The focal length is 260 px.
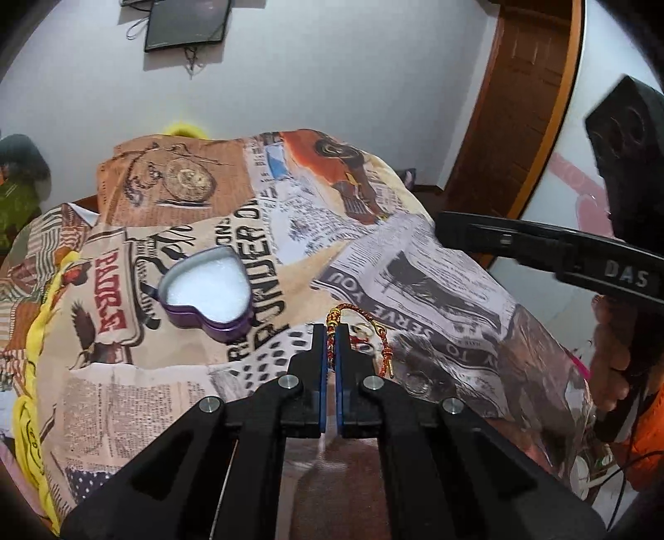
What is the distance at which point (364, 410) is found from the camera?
0.227 feet

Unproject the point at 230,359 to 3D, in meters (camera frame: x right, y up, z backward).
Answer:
(-0.095, -0.085, -0.213)

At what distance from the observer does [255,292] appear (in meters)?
0.275

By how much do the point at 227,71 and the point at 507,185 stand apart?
1.961 m

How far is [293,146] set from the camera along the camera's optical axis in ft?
2.290

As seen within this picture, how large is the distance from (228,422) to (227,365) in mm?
164

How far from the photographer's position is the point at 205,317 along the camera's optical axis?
206 millimetres

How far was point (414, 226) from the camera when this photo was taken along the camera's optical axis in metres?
0.429

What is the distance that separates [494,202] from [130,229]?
2.118 meters

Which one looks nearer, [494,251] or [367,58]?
[494,251]

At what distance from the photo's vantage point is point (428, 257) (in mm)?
373

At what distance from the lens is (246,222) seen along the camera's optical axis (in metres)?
0.343

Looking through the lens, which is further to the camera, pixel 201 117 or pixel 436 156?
pixel 436 156

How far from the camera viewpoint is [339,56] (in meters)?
1.074

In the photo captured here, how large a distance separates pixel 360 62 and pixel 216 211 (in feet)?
4.389

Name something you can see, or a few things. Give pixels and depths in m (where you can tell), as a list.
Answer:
- purple heart-shaped tin (210, 297): 0.227 m
- bedspread (136, 398): 0.146 m
- wooden door (518, 104): 1.206 m
- red-and-gold cord bracelet (333, 317)

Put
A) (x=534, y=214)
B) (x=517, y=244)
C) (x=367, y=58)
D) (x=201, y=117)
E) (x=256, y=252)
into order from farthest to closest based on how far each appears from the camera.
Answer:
(x=367, y=58) > (x=201, y=117) > (x=534, y=214) > (x=256, y=252) > (x=517, y=244)

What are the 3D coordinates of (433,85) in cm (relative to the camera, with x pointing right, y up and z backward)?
(73.6, 132.9, -141.0)
